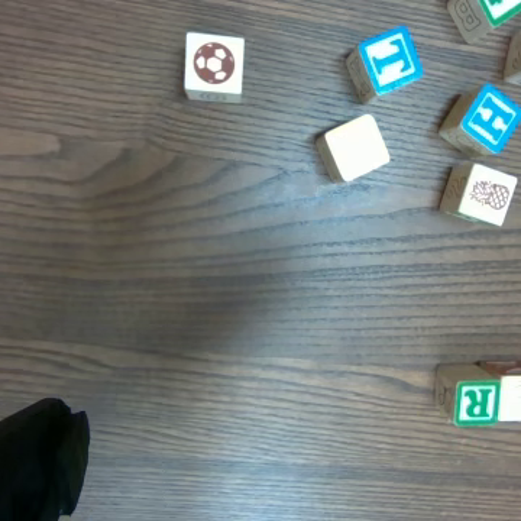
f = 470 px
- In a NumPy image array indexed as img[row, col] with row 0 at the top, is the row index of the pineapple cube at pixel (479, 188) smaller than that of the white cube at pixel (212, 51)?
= no
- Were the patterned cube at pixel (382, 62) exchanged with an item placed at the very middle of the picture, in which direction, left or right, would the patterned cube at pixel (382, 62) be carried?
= left
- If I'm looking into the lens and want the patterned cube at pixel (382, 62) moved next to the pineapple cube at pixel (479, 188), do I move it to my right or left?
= left
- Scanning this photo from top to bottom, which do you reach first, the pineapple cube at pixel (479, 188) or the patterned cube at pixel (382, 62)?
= the patterned cube
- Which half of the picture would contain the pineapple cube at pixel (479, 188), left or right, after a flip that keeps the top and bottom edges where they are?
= left
